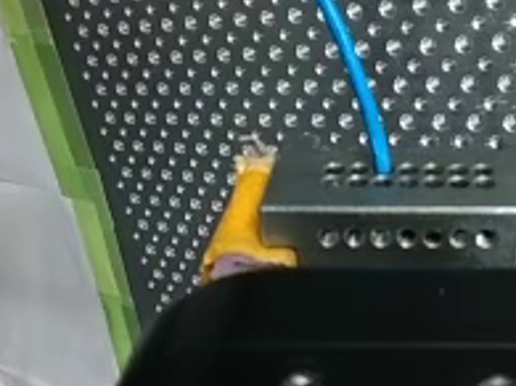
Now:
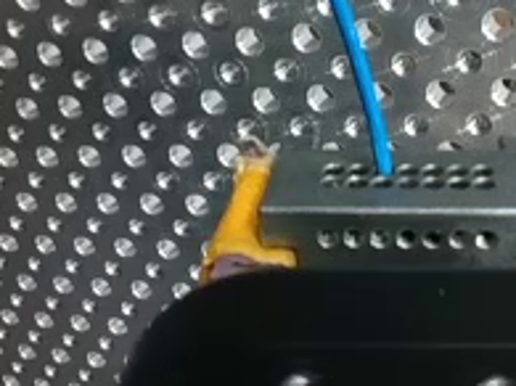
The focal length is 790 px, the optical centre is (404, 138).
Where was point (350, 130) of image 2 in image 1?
out of view
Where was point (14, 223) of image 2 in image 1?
hidden
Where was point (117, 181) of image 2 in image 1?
hidden
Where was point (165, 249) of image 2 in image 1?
out of view
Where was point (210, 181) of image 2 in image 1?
hidden
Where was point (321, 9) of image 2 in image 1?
out of view
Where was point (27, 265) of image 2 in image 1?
out of view
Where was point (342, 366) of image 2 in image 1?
on the gripper
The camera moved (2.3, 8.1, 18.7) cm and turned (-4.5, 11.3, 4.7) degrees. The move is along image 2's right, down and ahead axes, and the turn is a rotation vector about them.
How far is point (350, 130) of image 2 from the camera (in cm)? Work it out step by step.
In image 1: out of view, so can't triangulate
Estimated depth ≈ 25.3 cm
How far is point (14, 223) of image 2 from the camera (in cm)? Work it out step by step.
In image 1: hidden, so can't triangulate
Estimated depth ≈ 32.7 cm
